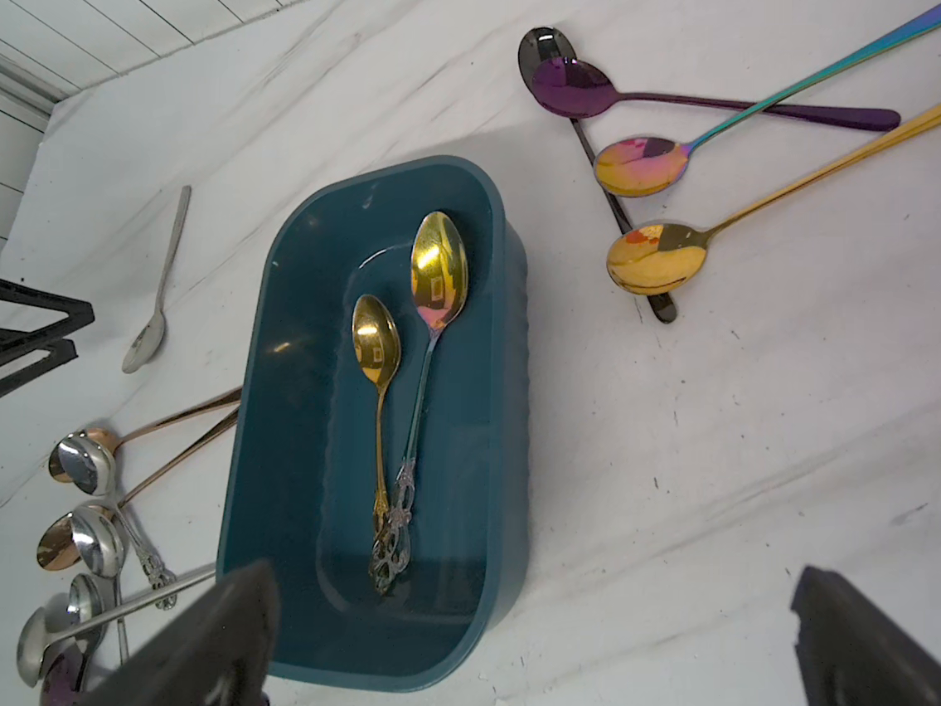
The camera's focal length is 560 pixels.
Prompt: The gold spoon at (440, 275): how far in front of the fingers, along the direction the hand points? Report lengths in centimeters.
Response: 23.8 cm.

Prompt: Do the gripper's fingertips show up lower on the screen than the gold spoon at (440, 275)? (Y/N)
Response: Y.

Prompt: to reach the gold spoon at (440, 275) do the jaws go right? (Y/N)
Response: N.

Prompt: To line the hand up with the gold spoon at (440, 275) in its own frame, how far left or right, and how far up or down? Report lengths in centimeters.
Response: 5.7 cm to the left, 5.7 cm down.

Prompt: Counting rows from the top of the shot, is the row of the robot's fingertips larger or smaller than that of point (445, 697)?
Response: Smaller.

